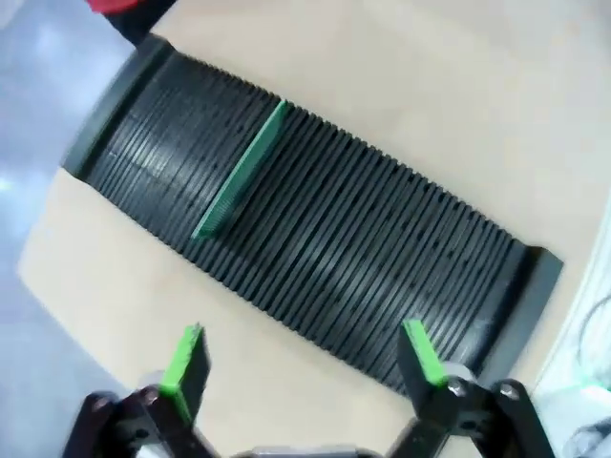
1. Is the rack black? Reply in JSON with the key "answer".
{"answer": "yes"}
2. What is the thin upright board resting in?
The thin board is standing in a slot of the black rack.
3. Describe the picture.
A gripper with green-tipped fingers is above a pale tabletop, where a black slotted rack holds a thin green board.
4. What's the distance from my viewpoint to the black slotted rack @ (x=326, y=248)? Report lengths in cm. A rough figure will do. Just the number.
29
